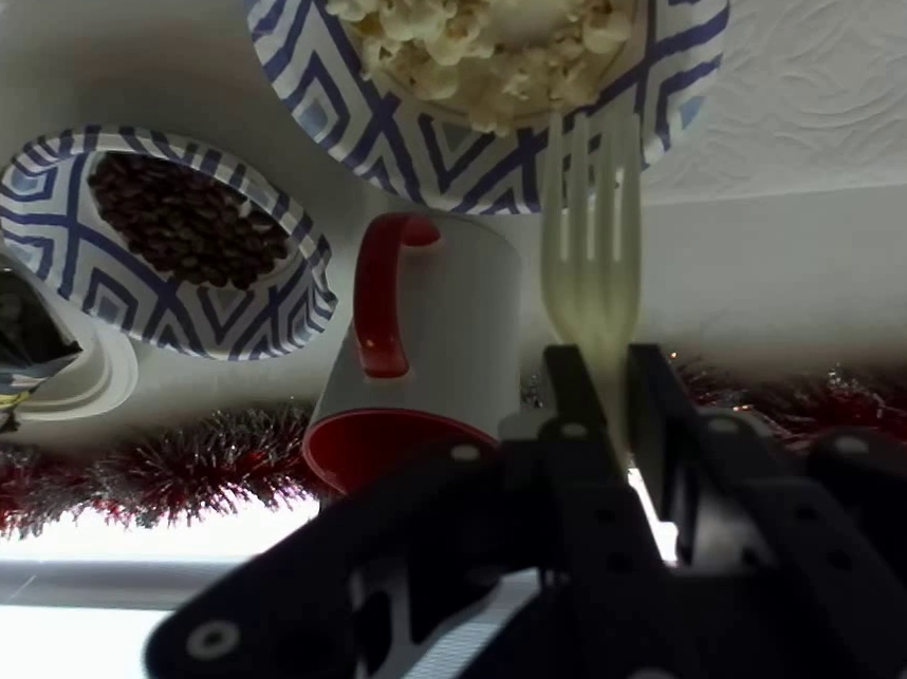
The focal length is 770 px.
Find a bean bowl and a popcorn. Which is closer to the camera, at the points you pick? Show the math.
Bean bowl: pixel (115, 283), depth ≈ 38.9 cm
Popcorn: pixel (432, 14), depth ≈ 25.3 cm
Comparison: 25.3 < 38.9
Closer: popcorn
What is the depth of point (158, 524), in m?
0.548
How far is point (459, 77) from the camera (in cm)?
28.1
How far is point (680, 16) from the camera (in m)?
0.231
